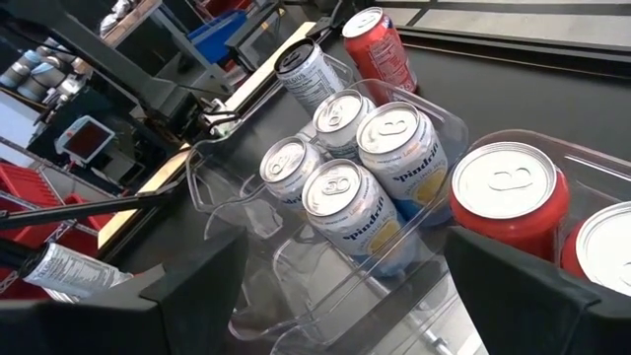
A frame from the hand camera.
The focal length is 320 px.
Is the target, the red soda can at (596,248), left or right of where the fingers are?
Right
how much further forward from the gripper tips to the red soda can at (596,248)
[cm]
About 3.0 cm
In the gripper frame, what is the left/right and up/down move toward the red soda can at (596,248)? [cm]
11.9 cm to the right; 2.5 cm down
